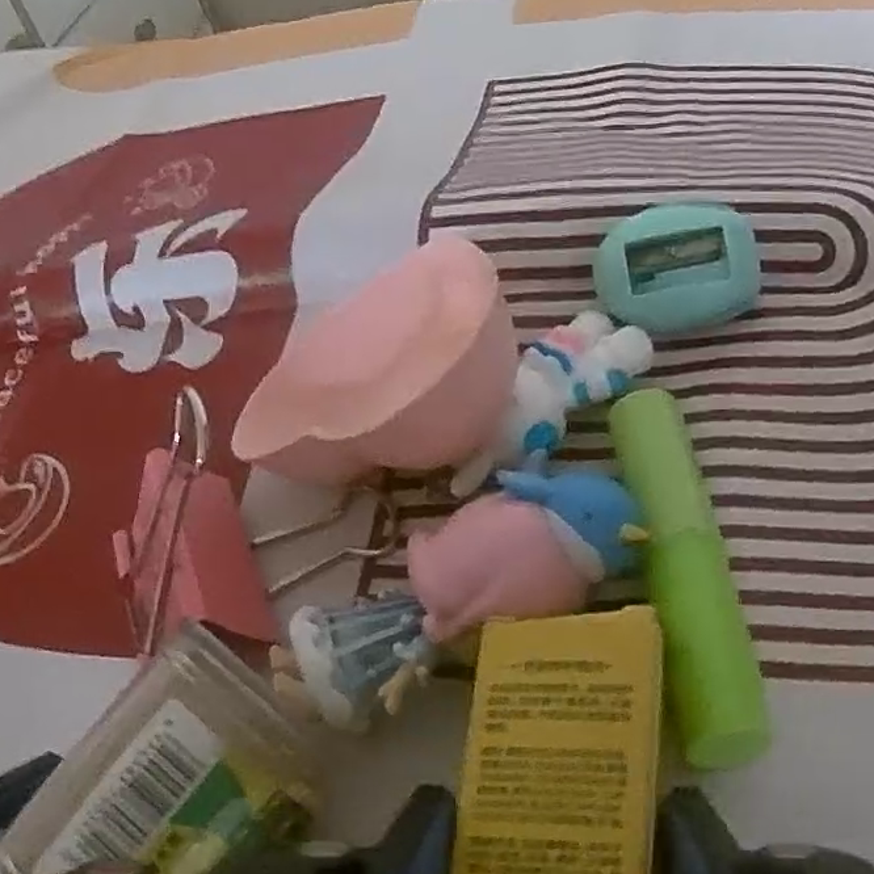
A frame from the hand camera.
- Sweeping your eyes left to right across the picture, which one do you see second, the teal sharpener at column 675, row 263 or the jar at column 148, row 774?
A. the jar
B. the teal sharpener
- B
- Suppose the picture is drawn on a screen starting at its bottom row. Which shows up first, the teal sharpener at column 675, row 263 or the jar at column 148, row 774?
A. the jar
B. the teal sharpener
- A
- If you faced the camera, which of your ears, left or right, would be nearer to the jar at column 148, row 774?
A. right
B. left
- A
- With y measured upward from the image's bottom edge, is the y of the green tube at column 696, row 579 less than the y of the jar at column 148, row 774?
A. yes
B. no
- B
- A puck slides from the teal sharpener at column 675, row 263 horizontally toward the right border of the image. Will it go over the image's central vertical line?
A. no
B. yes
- A
